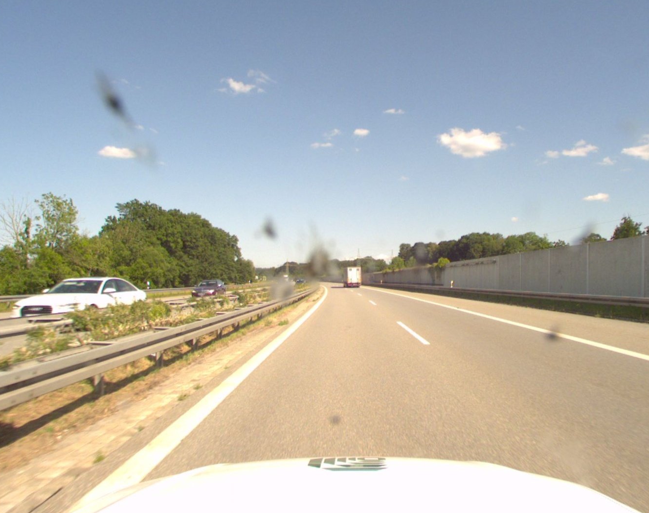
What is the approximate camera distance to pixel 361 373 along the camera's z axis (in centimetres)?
760

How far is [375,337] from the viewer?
481 inches

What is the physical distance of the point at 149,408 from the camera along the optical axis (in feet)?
19.3

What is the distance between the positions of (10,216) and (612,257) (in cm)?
6893

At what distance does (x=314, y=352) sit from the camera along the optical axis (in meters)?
9.94

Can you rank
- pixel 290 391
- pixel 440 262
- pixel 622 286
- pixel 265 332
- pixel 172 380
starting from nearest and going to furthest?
pixel 290 391, pixel 172 380, pixel 265 332, pixel 622 286, pixel 440 262

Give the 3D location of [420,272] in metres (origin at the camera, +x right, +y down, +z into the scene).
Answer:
(12.79, 2.15, 61.97)

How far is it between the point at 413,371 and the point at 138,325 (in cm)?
455

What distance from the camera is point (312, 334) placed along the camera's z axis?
44.2 feet

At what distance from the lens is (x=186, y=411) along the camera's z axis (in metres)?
5.59

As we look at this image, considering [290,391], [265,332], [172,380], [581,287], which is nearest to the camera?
[290,391]

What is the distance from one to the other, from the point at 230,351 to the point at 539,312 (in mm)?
14059

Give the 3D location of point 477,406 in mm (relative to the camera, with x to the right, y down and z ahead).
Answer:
(1813, 1746, 5478)

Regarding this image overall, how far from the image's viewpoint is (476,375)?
23.7 ft

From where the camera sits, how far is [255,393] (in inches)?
250

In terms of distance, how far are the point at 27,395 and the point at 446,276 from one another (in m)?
47.4

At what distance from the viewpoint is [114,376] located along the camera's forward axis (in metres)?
6.87

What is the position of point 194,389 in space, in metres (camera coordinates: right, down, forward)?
(-1.84, 1.87, 6.75)

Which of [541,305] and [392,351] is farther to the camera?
[541,305]

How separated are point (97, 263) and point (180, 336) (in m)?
75.5

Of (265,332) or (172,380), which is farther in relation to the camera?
(265,332)

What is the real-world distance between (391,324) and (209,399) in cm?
1009

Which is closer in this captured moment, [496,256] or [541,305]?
[541,305]
